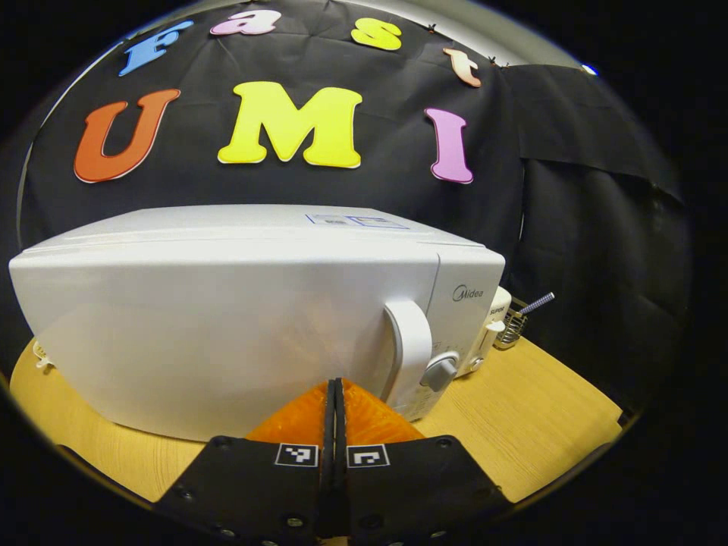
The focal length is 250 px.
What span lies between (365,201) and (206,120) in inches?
18.32

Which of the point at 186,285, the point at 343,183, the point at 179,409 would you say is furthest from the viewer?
the point at 343,183

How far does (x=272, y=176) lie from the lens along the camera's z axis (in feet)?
1.582

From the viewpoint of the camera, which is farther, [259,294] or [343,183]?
[343,183]

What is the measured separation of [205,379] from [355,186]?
56.0cm

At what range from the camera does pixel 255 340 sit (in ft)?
0.366

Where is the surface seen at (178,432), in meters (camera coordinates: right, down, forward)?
(-0.157, 0.160, 0.118)

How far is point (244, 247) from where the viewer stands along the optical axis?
99 mm

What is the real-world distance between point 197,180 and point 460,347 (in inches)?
22.79

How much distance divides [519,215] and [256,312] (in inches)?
39.40

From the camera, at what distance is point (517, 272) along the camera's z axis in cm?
83.6

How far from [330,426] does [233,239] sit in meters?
0.109

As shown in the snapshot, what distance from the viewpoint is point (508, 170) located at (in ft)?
2.365

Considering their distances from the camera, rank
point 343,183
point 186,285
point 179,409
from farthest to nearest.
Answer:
1. point 343,183
2. point 179,409
3. point 186,285

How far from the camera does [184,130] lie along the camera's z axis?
1.120 ft

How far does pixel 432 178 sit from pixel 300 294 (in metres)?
0.653

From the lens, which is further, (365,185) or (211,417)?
(365,185)

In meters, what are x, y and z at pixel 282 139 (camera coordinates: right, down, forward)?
(-0.182, -0.356, 0.465)

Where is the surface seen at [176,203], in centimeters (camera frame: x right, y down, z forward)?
(-40.3, -17.7, 39.0)

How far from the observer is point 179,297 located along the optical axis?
0.292 feet

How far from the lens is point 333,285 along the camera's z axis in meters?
0.116

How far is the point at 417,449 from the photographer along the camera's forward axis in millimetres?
62
